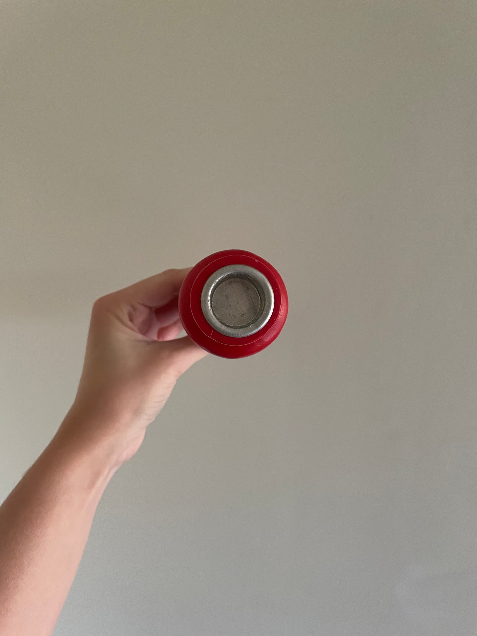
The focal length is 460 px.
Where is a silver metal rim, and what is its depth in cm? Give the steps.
Position in the image: (260, 288)
Endpoints: (200, 296), (274, 303)
Size in pixels = sqrt((274 - 200)^2 + (303 - 296)^2) = 74 px
Real size ≈ 4.4 cm
Distance from the camera = focal length * real size / size in pixels = 460 * 4.4 / 74 = 27.4 cm
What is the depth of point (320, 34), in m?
0.39
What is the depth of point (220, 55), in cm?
39.2
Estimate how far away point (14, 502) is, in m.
0.28
